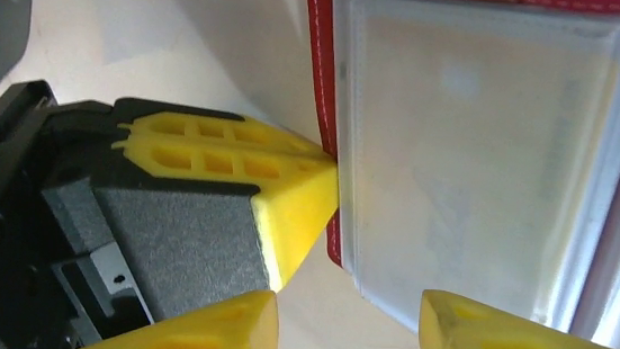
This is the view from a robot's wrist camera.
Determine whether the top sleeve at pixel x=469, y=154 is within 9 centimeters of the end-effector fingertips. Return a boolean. True
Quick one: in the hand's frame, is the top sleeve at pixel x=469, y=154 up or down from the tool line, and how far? Up by 3.0 centimeters
